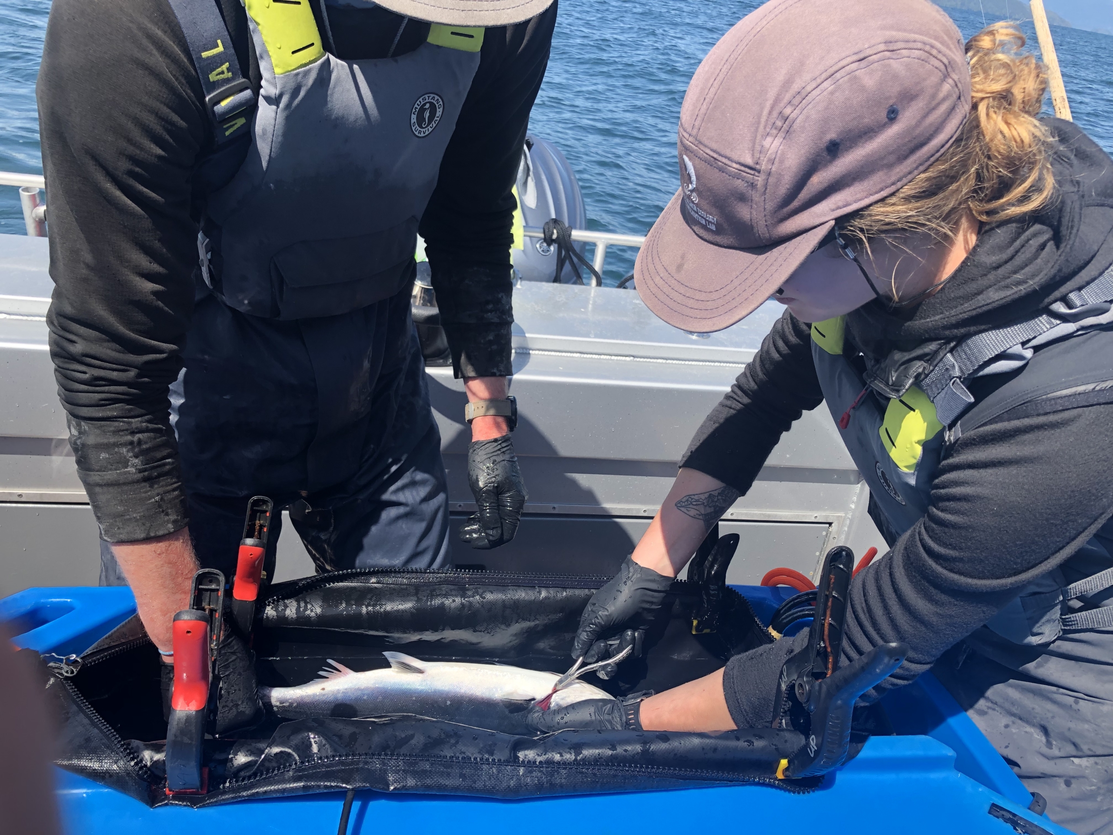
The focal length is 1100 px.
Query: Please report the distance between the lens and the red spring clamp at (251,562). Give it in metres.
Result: 1.347m
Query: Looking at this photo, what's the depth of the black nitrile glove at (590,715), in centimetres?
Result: 144.1cm
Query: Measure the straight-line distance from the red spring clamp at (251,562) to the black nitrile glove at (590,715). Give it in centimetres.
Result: 47.9cm
